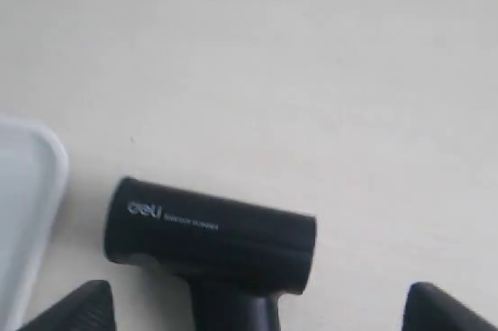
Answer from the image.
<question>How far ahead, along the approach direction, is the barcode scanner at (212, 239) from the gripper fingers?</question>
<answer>Approximately 8.6 cm</answer>
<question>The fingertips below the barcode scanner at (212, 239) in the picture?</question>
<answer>Yep</answer>
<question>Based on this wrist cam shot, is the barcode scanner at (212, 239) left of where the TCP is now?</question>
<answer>Yep</answer>
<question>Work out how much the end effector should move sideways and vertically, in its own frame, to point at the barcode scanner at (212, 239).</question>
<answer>2.0 cm left and 2.3 cm down</answer>
